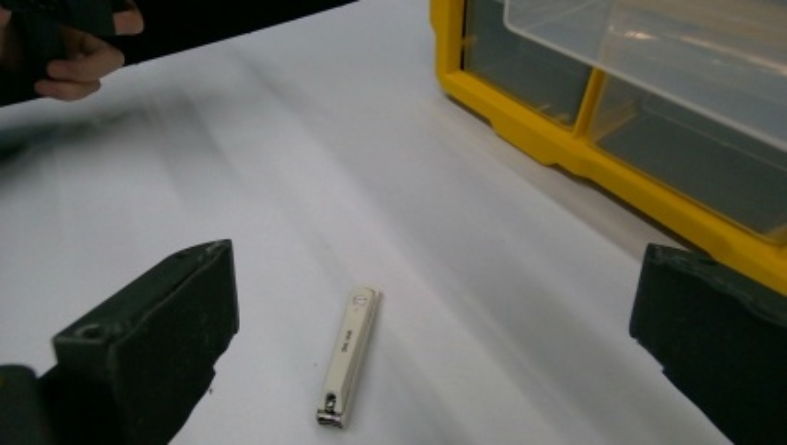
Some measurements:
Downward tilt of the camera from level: 47°
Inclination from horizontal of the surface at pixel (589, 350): 0°
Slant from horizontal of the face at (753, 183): 86°
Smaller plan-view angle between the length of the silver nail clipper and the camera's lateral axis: 78°
